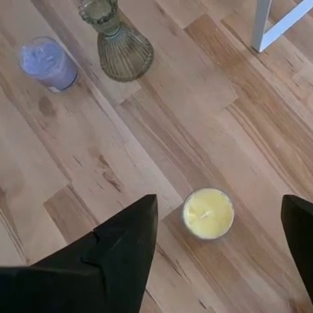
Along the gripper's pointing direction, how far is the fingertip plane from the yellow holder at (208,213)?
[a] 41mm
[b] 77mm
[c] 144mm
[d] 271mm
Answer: [c]
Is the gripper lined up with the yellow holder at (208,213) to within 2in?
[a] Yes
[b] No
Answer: [b]
